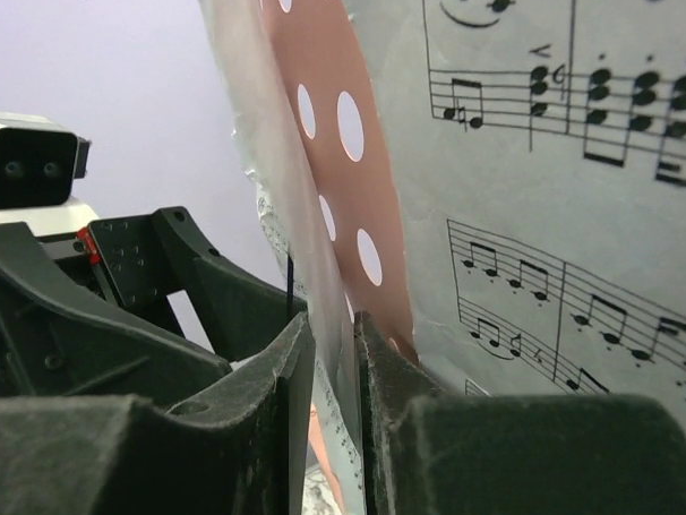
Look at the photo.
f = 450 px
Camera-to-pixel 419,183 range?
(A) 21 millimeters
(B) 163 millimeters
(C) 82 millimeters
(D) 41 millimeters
(C)
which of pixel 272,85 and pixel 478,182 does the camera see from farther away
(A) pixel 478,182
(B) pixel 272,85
(B)
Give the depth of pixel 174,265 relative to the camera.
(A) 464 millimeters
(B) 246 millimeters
(B)
